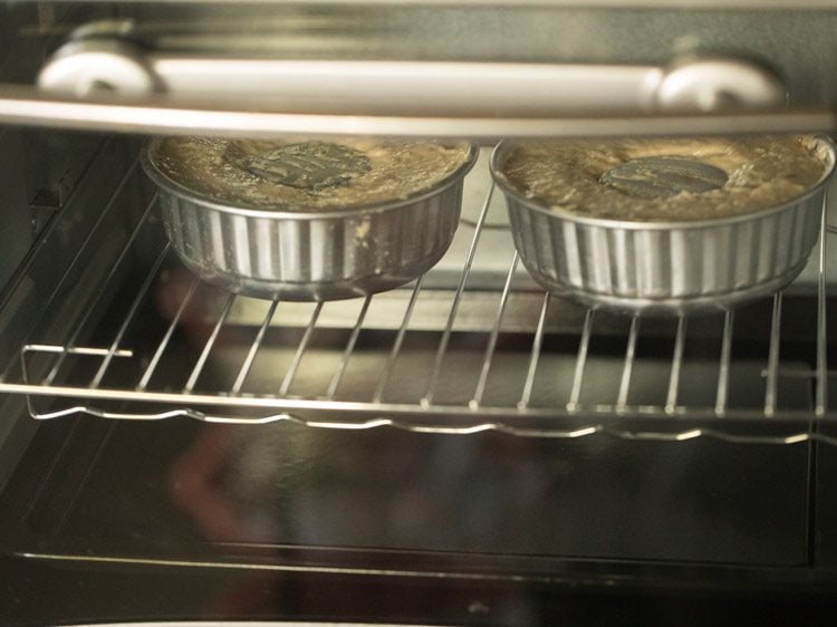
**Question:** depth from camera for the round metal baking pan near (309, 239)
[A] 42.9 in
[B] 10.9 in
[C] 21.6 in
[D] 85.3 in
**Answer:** [A]

